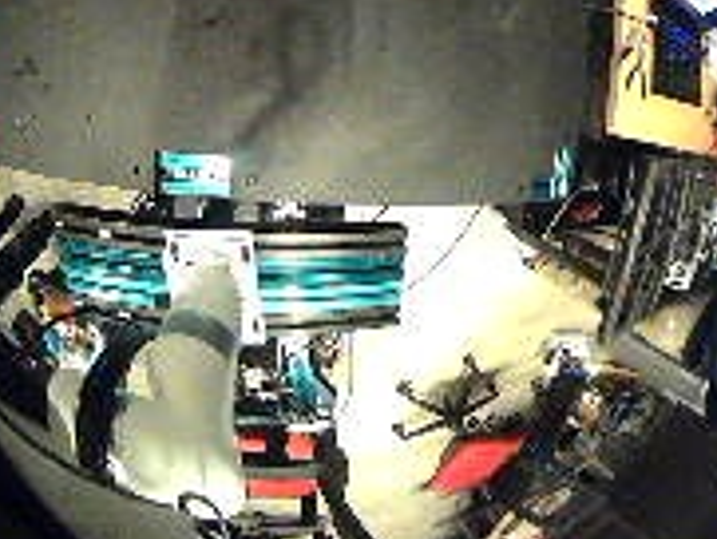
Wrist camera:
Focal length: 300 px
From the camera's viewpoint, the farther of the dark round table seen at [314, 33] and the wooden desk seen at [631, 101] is the wooden desk.
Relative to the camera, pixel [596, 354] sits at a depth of 1922 mm.
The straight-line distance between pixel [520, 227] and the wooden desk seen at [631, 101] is 734 mm.
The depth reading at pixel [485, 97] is 327 mm.
